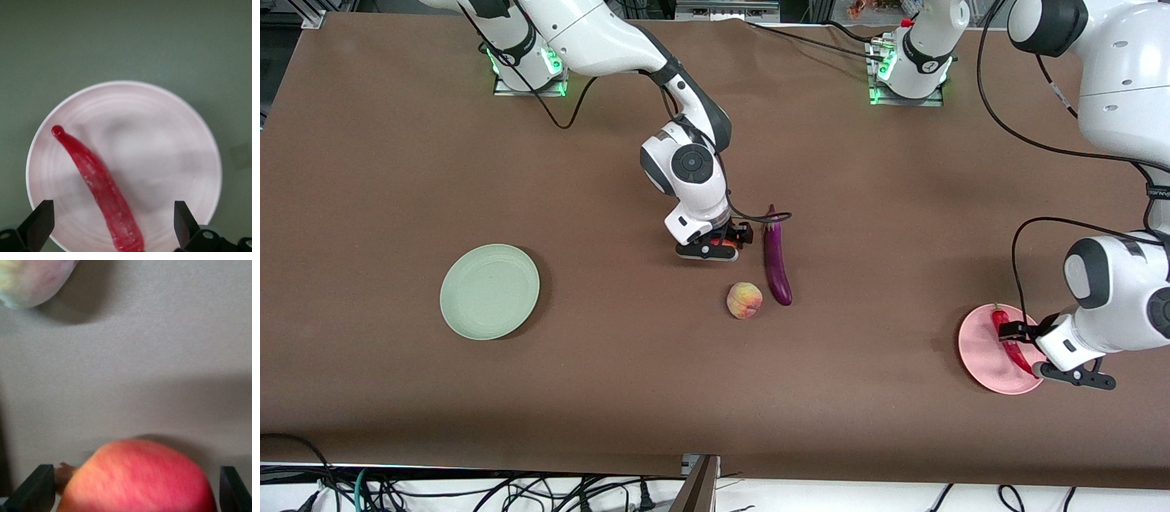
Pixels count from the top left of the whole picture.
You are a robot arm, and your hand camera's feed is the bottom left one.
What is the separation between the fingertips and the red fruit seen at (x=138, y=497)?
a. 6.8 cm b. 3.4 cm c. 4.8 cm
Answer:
c.
